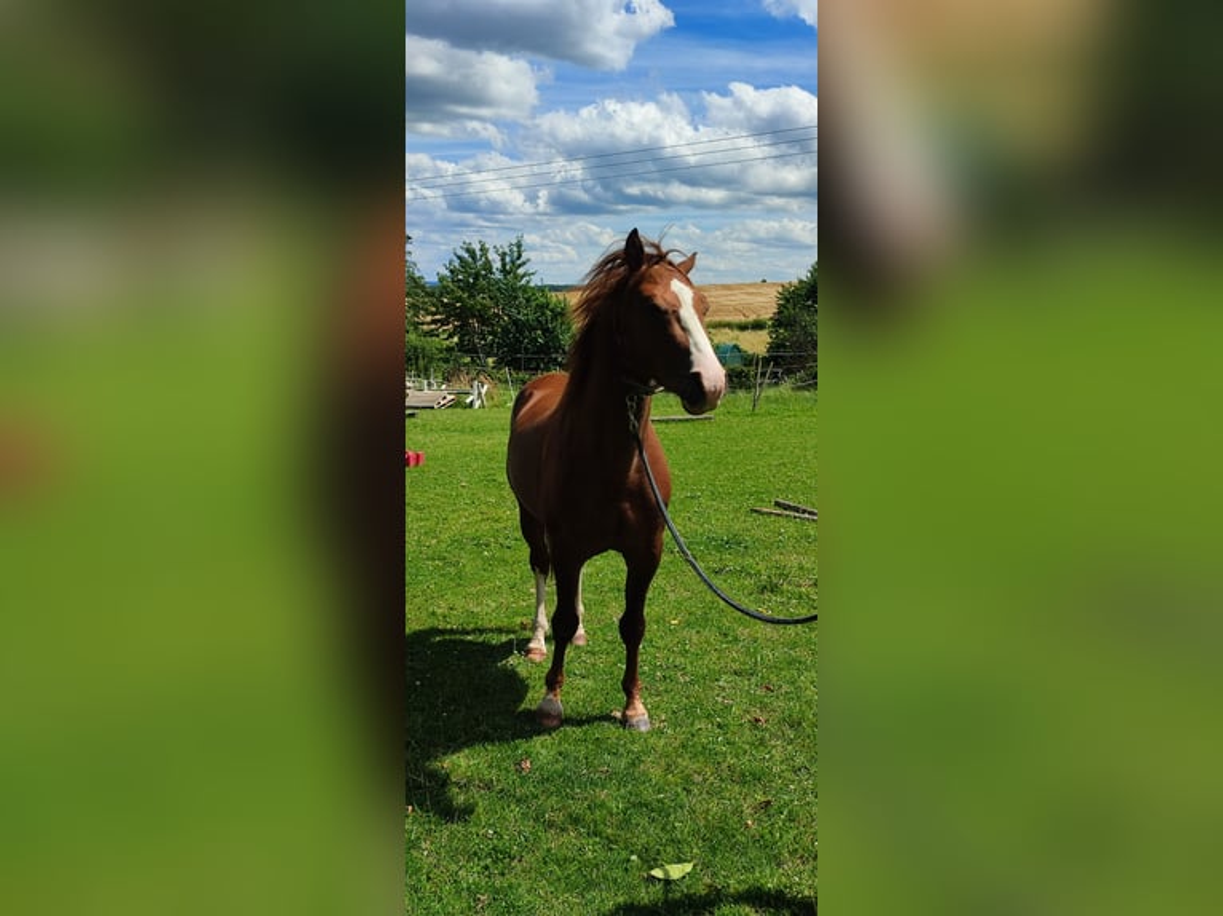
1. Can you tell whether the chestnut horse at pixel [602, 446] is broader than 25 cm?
Yep.
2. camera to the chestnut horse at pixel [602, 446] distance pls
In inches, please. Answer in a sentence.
The depth of the chestnut horse at pixel [602, 446] is 149.1 in.
